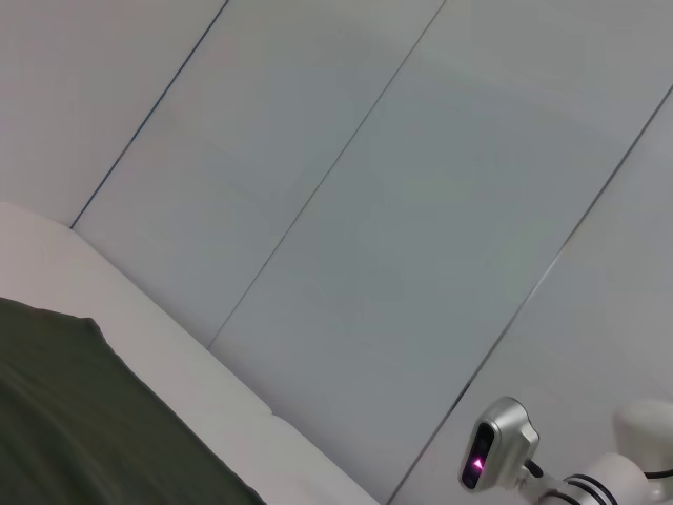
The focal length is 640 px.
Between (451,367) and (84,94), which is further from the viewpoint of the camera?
(84,94)

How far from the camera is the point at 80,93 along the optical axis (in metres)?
1.096

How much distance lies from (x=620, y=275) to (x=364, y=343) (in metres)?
0.367

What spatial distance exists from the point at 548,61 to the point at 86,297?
75.0cm

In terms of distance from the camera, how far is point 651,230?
33.91 inches

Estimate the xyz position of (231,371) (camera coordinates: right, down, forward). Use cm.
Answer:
(-15.4, 18.2, 101.3)

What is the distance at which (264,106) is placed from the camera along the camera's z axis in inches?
44.80

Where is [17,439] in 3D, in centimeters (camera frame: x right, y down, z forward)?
(-21.8, 12.8, 45.2)

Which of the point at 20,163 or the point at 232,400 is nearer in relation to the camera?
the point at 232,400

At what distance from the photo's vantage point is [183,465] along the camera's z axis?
1.896ft

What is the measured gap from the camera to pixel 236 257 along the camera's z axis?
1.085m

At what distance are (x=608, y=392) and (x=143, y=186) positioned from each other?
0.843 m

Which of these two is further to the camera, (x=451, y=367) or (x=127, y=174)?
(x=127, y=174)

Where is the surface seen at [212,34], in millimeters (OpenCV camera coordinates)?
(-219, -419, 1214)

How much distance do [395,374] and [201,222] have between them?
0.440 m

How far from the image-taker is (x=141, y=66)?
45.72 inches

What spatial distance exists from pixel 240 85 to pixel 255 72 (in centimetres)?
3.6

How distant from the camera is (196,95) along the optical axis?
1.196 metres

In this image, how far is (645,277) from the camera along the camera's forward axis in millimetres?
850

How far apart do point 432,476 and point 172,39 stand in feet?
2.859

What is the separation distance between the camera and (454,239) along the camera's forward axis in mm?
956
